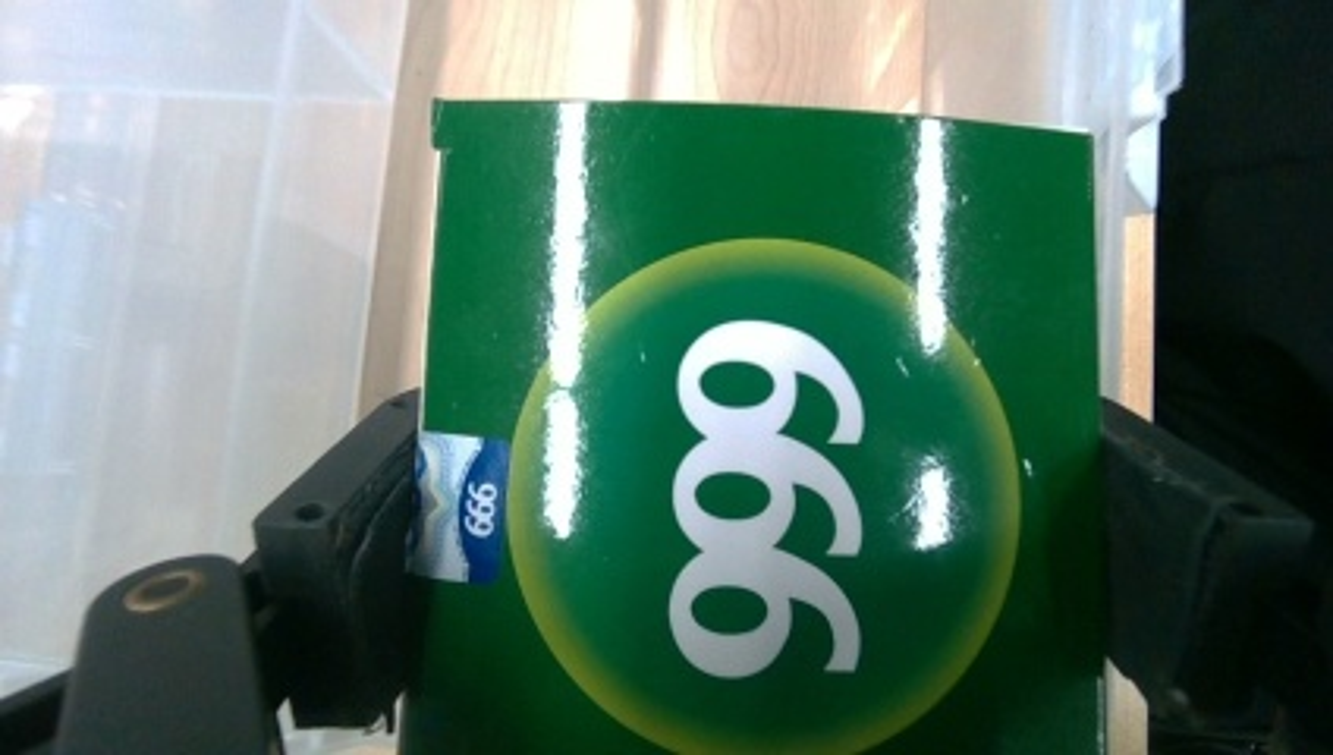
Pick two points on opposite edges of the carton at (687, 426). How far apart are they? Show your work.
Physical size: about 7.4 cm
Edge pixels: (421, 425), (1097, 429)
Apparent size = sqrt((1097 - 421)^2 + (429 - 425)^2) = 676 px
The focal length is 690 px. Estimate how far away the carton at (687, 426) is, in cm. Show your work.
Distance = focal length * physical size / apparent size = 690 * 7.4 / 676 = 7.6 cm
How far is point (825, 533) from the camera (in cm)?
7.2
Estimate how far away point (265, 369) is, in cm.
22.9
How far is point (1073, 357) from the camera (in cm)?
7.4
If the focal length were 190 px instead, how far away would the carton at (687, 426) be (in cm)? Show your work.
Distance = focal length * physical size / apparent size = 190 * 7.4 / 676 = 2.1 cm
